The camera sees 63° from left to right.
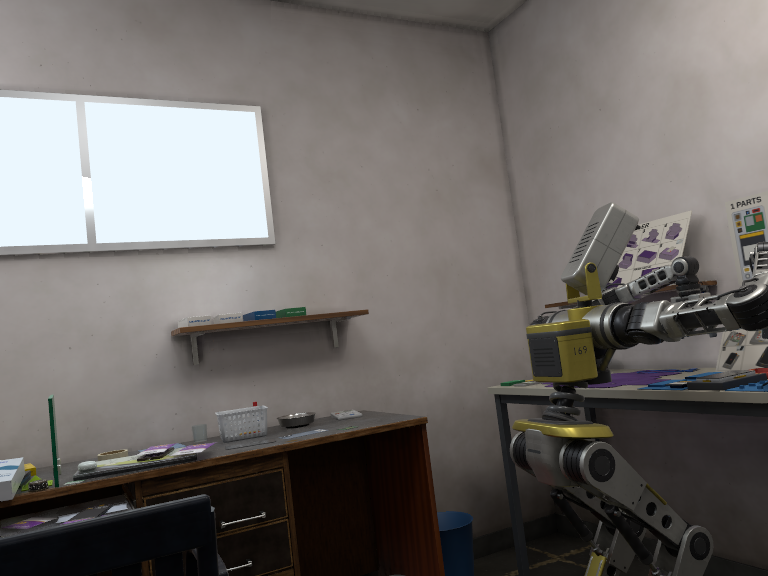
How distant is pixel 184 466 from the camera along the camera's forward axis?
1.843 m

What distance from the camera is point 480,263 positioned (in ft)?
10.291

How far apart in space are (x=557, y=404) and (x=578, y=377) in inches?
4.61

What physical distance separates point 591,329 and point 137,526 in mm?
1234

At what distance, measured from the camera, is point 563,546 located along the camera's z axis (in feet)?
9.579

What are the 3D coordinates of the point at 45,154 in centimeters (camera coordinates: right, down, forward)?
(-122.8, -48.4, 228.8)

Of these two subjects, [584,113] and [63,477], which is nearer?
[63,477]

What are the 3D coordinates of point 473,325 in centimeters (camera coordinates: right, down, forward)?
(43.6, 18.3, 307.0)

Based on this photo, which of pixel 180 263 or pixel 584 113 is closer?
pixel 180 263

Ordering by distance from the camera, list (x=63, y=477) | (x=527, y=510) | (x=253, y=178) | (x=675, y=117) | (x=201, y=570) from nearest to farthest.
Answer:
(x=201, y=570) < (x=63, y=477) < (x=675, y=117) < (x=253, y=178) < (x=527, y=510)

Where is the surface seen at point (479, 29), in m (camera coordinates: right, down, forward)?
(0.502, -1.358, 3.312)

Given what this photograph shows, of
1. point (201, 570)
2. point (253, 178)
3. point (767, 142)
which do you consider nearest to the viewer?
point (201, 570)

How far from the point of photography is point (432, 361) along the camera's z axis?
2.939 m

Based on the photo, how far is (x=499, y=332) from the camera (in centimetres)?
313.5

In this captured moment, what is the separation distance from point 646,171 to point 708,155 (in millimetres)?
272

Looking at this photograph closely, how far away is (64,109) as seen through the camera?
233.6 centimetres

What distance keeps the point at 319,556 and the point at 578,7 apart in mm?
2583

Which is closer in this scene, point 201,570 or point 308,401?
point 201,570

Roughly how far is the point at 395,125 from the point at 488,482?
5.763ft

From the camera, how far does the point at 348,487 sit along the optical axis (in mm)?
2615

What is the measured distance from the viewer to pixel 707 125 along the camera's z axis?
7.502ft

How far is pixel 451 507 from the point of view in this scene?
2.886 m

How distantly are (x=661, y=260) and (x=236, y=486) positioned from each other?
1.685m
